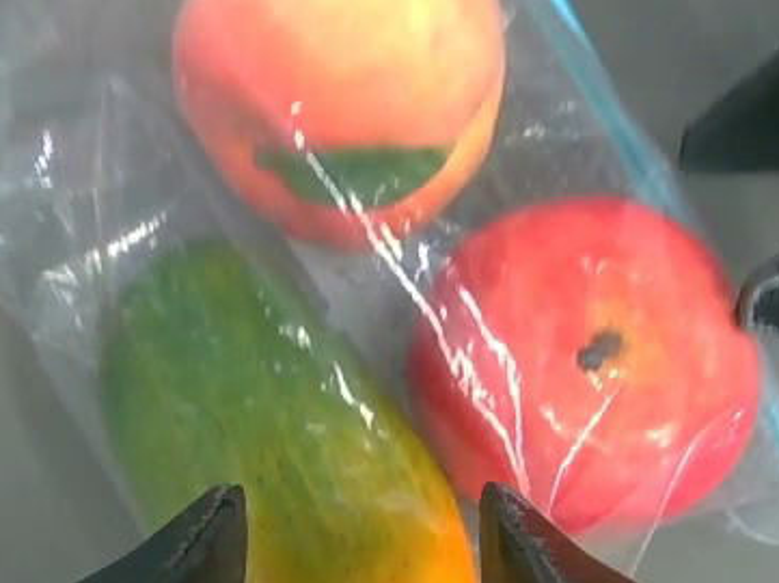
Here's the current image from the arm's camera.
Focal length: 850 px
Vertical direction in the photo, the red fruit at column 585, row 368 to the bag at column 296, row 173: up.
Which way the bag at column 296, row 173 moves to reach the red fruit at column 585, row 368, left or right in the image: right.
